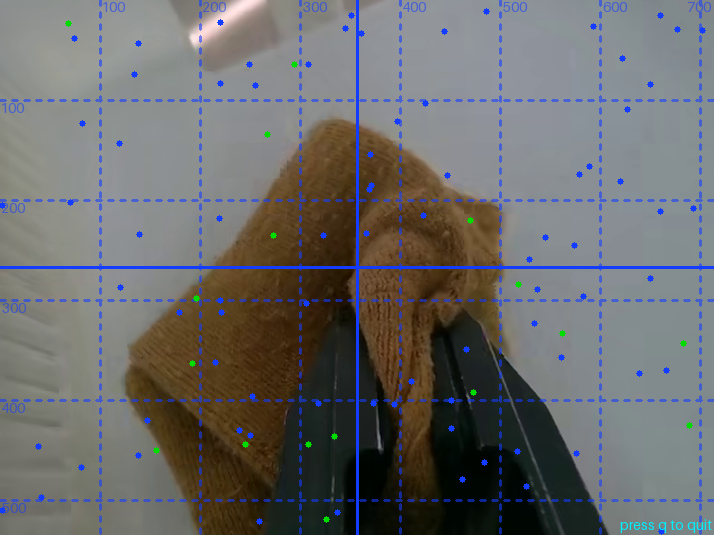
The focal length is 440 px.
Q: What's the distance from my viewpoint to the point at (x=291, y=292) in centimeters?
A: 9.8 centimetres
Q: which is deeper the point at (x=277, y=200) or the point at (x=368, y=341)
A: The point at (x=277, y=200)
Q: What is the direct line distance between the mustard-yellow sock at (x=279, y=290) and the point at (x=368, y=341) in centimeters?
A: 3.6 centimetres
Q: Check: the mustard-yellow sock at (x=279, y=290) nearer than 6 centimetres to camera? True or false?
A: False
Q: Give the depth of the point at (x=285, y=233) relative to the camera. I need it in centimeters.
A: 10.3 centimetres
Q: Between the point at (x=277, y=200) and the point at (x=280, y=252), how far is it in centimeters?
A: 1.4 centimetres
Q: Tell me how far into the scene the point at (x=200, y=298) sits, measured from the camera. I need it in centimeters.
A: 10.0 centimetres
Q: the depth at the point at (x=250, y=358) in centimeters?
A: 9.2 centimetres
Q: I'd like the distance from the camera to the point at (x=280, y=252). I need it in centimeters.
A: 10.2 centimetres
